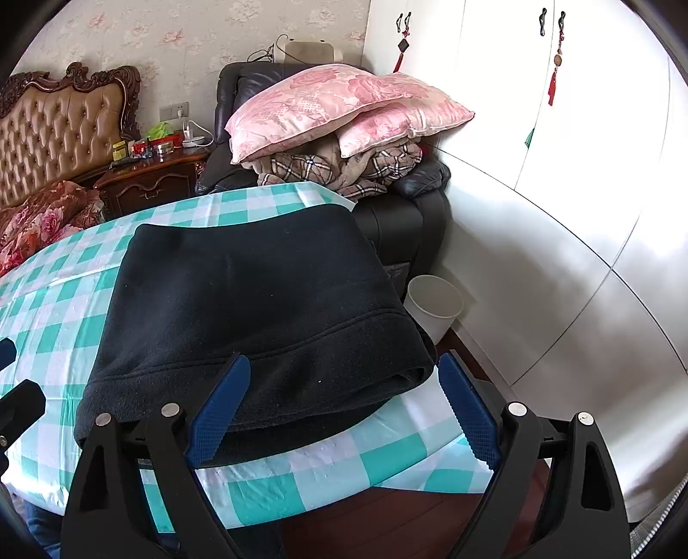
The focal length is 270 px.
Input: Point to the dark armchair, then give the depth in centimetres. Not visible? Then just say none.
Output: <403, 228>, 87.9 centimeters
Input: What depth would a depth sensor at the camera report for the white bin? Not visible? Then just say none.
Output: 104.5 centimeters
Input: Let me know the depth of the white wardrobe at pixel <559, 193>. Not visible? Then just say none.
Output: 54.9 centimeters
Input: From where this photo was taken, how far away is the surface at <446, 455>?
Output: 19.4 centimeters
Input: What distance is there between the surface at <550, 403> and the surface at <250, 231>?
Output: 102.6 centimeters
